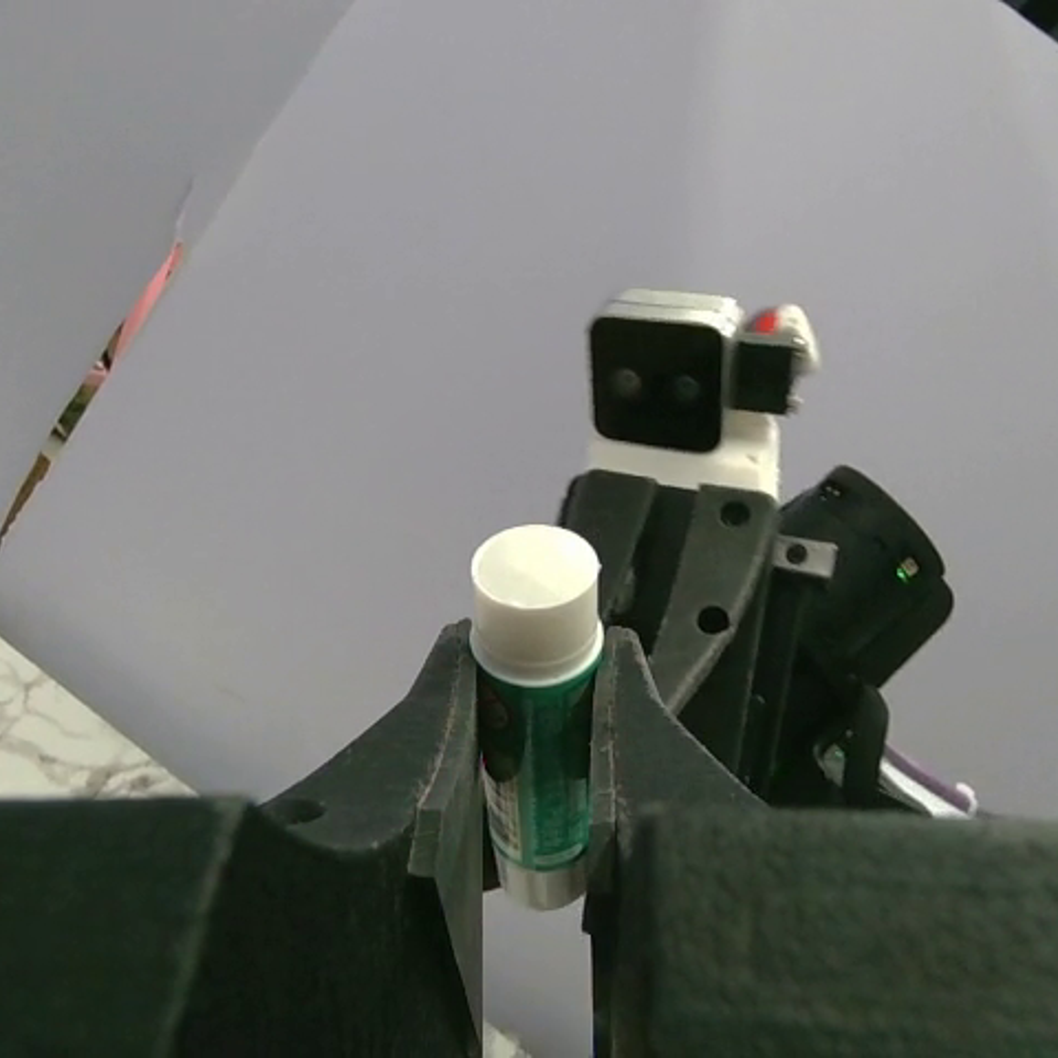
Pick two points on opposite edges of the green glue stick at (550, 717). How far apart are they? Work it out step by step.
True size ≈ 1.3 cm
Endpoints: (479, 717), (589, 717)
Apparent size = 589 − 479 = 110 px
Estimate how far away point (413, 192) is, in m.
0.75
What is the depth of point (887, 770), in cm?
36.5
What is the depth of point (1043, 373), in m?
0.70
